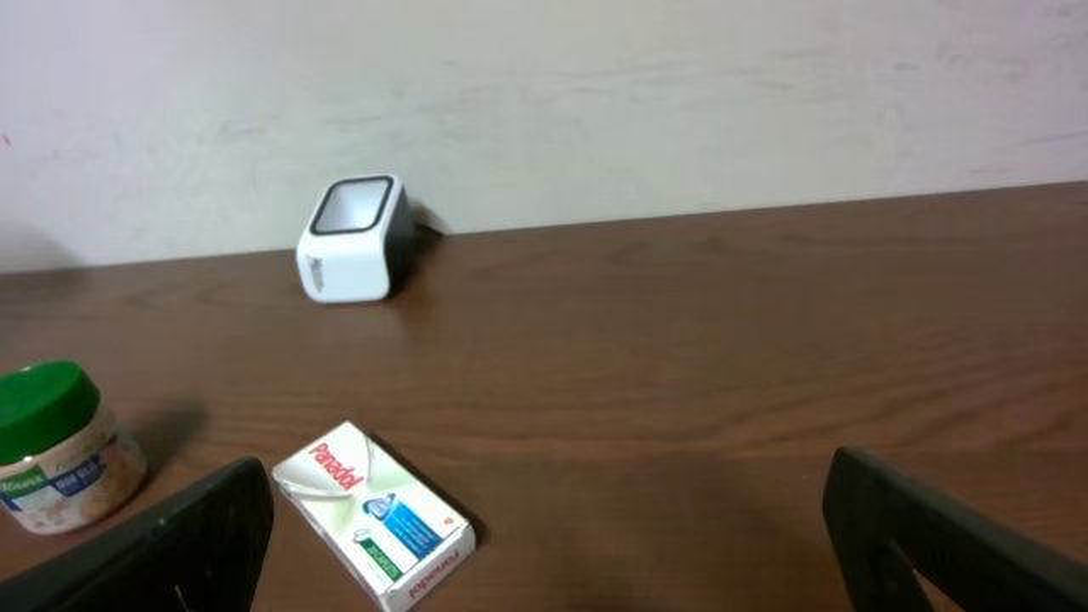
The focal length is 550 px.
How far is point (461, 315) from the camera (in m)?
0.475
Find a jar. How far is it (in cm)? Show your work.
Pixel: (73, 464)
Edges: (73, 362), (73, 529)
Span in the image = 529 − 362 = 167 px
Actual span ≈ 9.6 cm
Depth = focal length × actual span ÷ span in the image = 550 × 9.6 ÷ 167 = 31.6 cm
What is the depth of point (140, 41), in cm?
55.5
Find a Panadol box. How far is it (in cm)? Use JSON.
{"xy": [398, 536], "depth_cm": 26.1}
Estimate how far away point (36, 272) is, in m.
0.710
